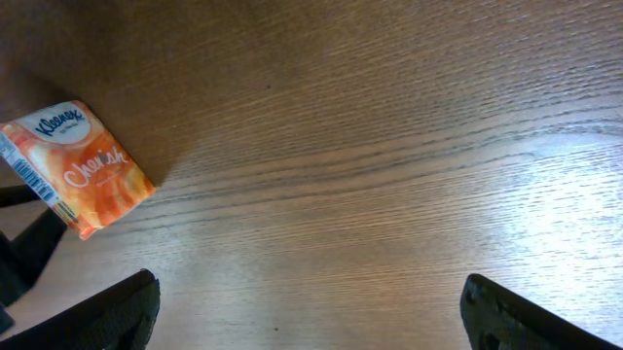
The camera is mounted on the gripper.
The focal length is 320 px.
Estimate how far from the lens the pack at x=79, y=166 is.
191 mm
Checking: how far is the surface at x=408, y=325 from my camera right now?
237 mm
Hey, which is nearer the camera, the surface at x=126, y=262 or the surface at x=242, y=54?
The surface at x=242, y=54
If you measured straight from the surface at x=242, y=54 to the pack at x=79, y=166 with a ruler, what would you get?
122 mm
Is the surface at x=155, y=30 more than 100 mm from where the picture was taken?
Yes
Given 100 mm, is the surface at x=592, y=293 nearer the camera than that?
No
